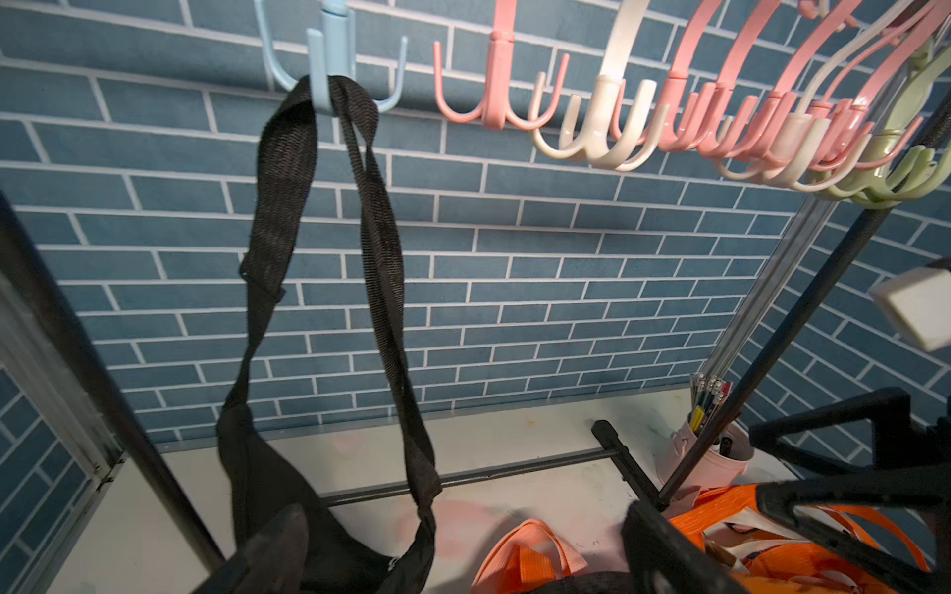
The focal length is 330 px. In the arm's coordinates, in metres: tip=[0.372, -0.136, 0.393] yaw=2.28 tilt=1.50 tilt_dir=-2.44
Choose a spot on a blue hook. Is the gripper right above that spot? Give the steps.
Blue hook: at (332, 44)
Where the gripper would land: below the picture
Gap right in the picture ≈ -0.065 m
Gap up in the picture ≈ 0.104 m
Picture right, in the arm's axes = (cos(yaw), sin(yaw)) = (cos(2.28), sin(2.28)) = (-0.651, 0.759)
Picture up, in the arm's axes = (-sin(yaw), cos(yaw)) = (-0.759, -0.651)
Move = gap right × picture right + gap up × picture up = -0.065 × (-0.651, 0.759) + 0.104 × (-0.759, -0.651) = (-0.037, -0.117) m
Goal = tip + move = (0.372, -0.136) + (-0.037, -0.117) = (0.335, -0.253) m
Length of the move = √((-0.037)² + (-0.117)²) = 0.123 m
Lined up (within 0.02 m)? 0.123 ≥ 0.02, so no
